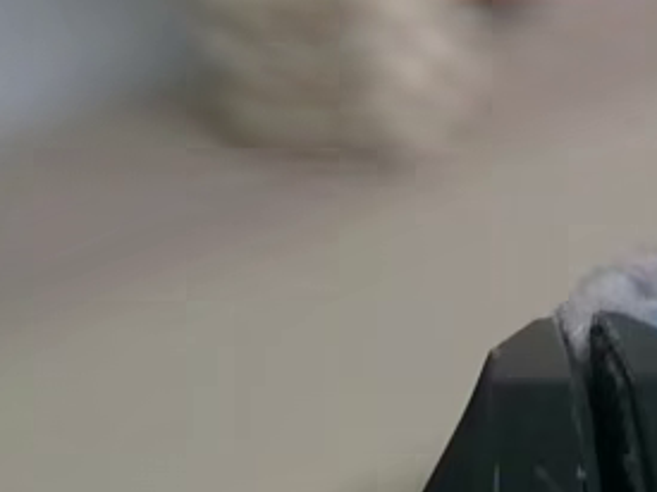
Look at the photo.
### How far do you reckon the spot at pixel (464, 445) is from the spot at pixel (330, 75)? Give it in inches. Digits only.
13.2

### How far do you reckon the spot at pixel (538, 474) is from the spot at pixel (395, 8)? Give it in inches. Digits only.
13.6

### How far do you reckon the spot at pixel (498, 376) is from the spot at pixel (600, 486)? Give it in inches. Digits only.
0.5

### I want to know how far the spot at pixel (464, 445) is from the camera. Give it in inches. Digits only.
2.9

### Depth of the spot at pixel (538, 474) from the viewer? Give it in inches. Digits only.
2.7

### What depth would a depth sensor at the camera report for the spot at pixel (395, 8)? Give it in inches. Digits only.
15.5

